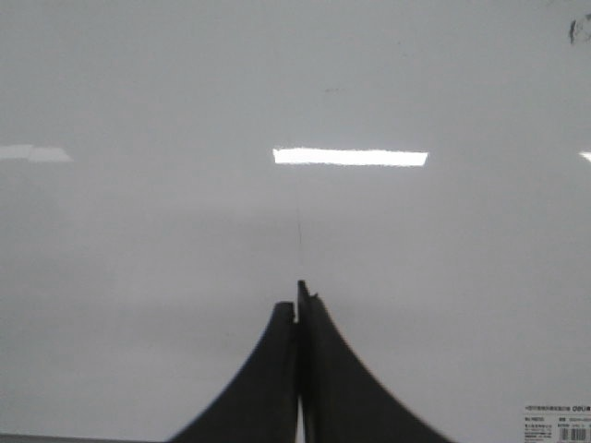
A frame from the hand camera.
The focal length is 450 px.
Forward distance along the gripper's pointing direction, fingertips to the small printed label? approximately 145 millimetres
In the wrist camera image, what side-to-side and up-down translation aligns the tool tip with the small printed label? 171 millimetres to the right; 175 millimetres down
